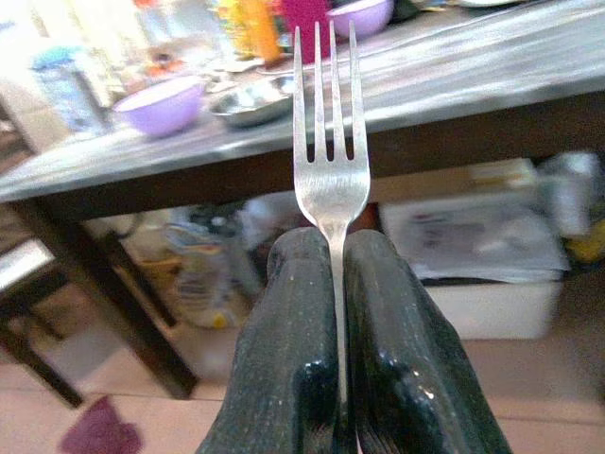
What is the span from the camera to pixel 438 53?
56.5 cm

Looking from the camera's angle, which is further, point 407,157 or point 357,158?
point 407,157

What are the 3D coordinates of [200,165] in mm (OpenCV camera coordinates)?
(-138, -75, 519)

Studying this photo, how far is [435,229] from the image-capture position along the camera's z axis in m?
0.918

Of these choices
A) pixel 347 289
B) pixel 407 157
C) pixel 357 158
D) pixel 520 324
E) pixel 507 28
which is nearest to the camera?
pixel 347 289

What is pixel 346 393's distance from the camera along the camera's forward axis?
0.073 metres

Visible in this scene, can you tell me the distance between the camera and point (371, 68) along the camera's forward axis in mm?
602

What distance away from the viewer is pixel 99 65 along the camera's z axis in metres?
0.902

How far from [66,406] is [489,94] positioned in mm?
1365

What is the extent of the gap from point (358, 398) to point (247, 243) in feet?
3.709

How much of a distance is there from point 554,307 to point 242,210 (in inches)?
34.78

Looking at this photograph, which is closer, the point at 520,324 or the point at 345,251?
the point at 345,251

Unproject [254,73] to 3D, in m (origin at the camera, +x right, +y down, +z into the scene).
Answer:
(-0.110, -0.332, 0.868)

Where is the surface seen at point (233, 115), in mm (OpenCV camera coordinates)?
(-93, -138, 507)

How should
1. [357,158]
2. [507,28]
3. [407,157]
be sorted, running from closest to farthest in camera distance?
1. [357,158]
2. [407,157]
3. [507,28]

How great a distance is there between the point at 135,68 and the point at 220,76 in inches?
7.89

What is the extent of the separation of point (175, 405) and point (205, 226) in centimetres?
50.5

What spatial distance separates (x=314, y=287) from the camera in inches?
2.78

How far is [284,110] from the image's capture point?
51.2 cm

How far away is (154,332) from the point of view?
3.085 ft

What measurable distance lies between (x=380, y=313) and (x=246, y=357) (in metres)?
0.023

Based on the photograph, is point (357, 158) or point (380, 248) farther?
point (357, 158)

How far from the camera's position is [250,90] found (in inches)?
24.49
